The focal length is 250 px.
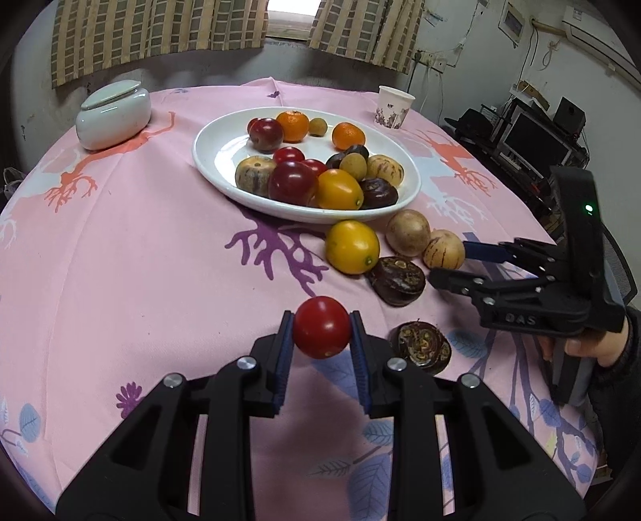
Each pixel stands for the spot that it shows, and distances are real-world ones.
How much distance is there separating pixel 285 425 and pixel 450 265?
17.5 cm

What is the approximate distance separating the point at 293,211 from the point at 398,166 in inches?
5.50

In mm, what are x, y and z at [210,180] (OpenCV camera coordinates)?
(-87, -59, 175)

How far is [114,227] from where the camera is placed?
0.16m

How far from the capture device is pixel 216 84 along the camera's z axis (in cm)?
74.9

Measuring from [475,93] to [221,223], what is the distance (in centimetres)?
164.4

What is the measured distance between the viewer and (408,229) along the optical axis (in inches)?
7.67

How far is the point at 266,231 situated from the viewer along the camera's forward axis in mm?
181

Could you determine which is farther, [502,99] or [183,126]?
[502,99]

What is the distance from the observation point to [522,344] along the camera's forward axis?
171 millimetres

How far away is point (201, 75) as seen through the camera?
2.282ft

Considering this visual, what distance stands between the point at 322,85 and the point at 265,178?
3.265ft

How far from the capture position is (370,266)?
166 mm

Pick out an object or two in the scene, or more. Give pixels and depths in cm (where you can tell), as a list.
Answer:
- pale lidded jar (114, 114)
- red tomato (321, 332): 10.3 cm
- pink worktop (119, 249): 14.9 cm

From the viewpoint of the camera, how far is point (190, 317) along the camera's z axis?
0.449ft

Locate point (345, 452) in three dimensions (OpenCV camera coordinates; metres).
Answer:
(0.014, 0.110, 0.104)

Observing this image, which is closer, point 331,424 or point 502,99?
point 331,424

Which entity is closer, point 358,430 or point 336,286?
point 358,430
